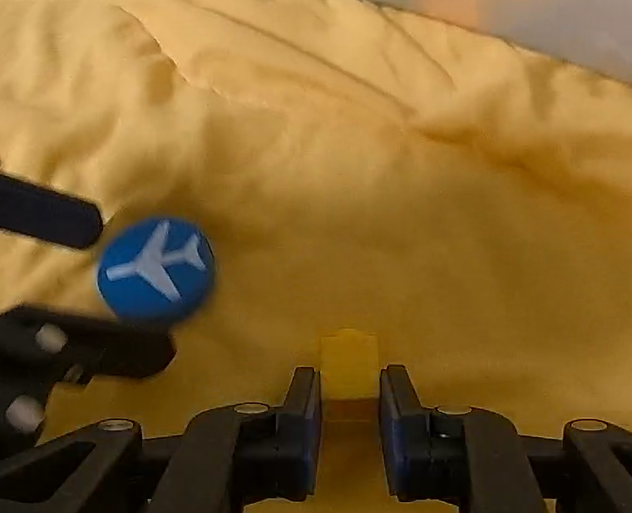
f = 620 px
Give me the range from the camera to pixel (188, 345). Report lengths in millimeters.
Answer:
184
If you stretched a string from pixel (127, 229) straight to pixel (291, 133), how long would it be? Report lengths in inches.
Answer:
2.6
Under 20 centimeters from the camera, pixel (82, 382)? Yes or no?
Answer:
Yes.
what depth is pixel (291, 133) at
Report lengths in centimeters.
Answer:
21.9
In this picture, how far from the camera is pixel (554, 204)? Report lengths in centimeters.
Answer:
19.0
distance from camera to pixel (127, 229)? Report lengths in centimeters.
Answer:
20.0
